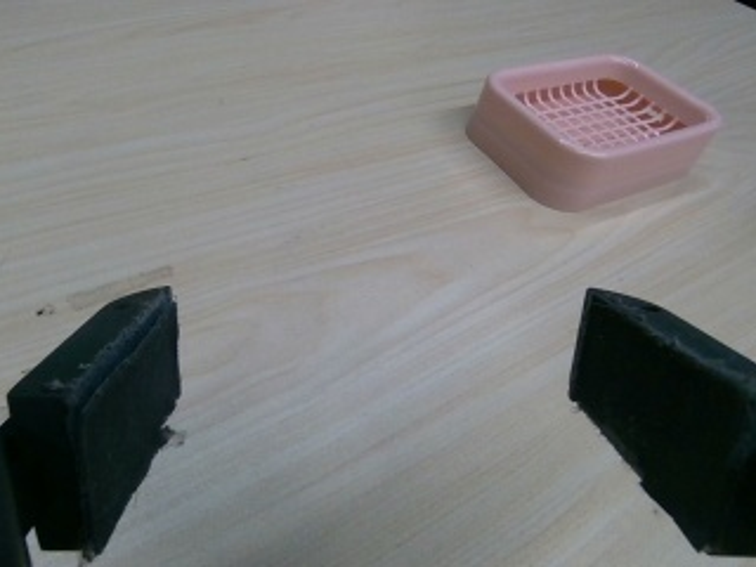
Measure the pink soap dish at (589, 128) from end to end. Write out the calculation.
Actual size ~ 13.1 cm
Endpoints: (482, 149), (714, 113)
Apparent size = sqrt((714 - 482)**2 + (149 - 113)**2) = 235 px
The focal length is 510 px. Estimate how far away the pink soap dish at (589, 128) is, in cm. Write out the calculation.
Distance = focal length * actual size / apparent size = 510 * 13.1 / 235 = 28.4 cm
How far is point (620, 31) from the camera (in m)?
0.430
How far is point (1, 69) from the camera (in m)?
0.283
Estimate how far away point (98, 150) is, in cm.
24.9
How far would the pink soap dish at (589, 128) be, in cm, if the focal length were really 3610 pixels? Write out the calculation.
Distance = focal length * actual size / apparent size = 3610 * 13.1 / 235 = 201.2 cm
